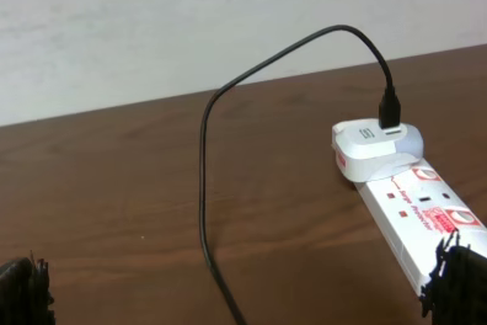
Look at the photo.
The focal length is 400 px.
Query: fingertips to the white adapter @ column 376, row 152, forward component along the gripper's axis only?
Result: 0.237 m from the fingertips.
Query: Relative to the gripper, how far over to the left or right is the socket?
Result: Roughly 0.143 m right for the socket.
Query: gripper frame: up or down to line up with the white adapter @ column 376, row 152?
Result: For pointing at the white adapter @ column 376, row 152, the required vertical shift in the gripper frame is down.
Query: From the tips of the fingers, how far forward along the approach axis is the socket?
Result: About 0.186 m.
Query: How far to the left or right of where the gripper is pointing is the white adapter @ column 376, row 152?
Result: 0.124 m right to line up with the white adapter @ column 376, row 152.
